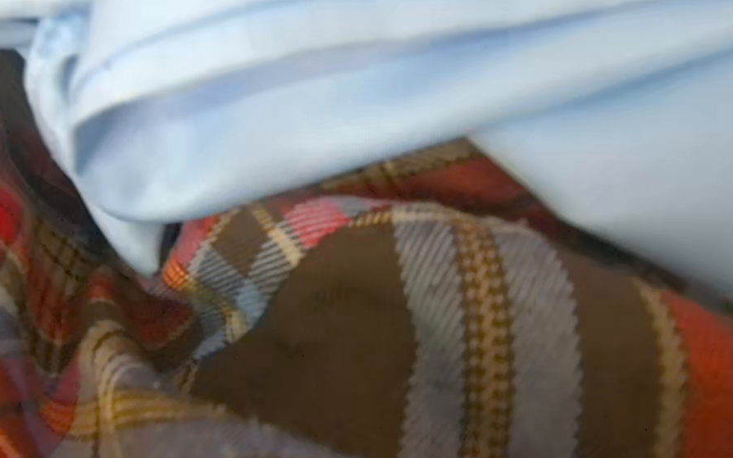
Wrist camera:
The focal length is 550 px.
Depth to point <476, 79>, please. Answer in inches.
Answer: 2.7 in.
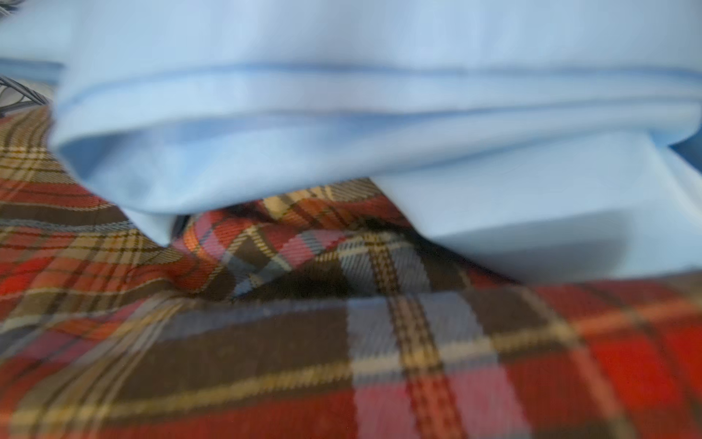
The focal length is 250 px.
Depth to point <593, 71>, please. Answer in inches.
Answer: 1.6 in.
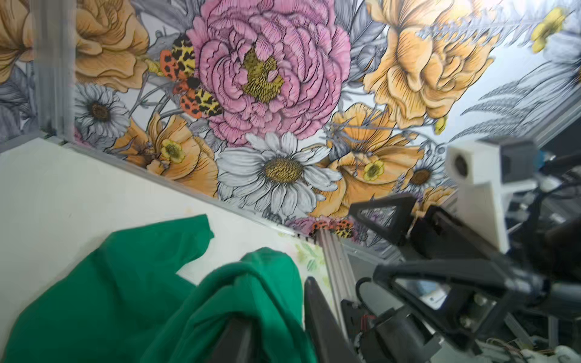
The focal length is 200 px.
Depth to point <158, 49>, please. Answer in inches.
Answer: 16.1 in.
